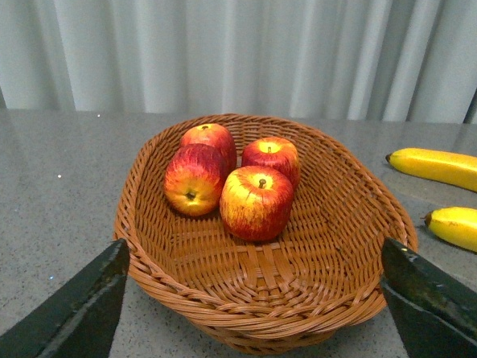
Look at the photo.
Determine which is closer to the fingertips between the rough woven wicker basket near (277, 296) and the shorter banana near (454, 224).
It would be the rough woven wicker basket.
What's the spacing between the jaw tips and the apple near (257, 195)? Answer in centimeters.
Something like 17.8 cm.
